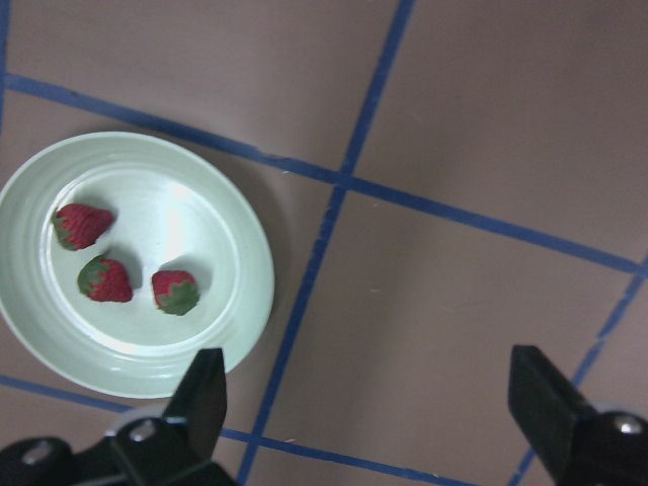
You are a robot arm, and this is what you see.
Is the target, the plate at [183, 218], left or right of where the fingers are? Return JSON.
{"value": "left"}
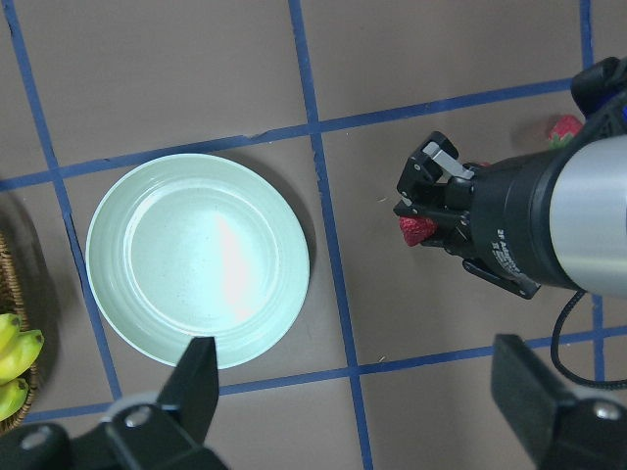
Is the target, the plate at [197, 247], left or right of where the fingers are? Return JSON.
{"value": "left"}
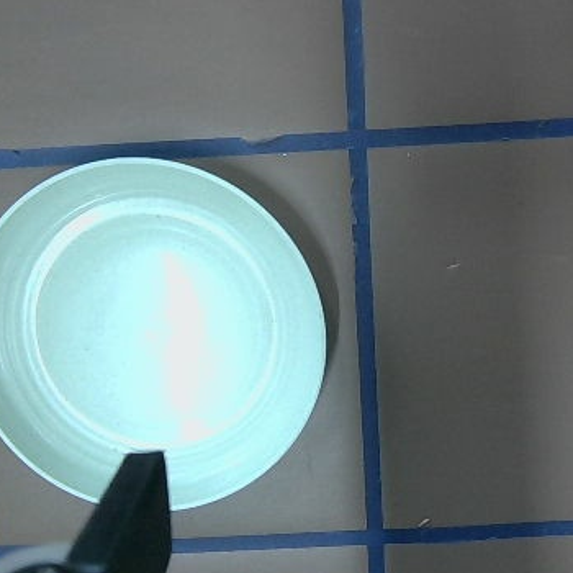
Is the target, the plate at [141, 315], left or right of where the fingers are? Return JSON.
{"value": "left"}
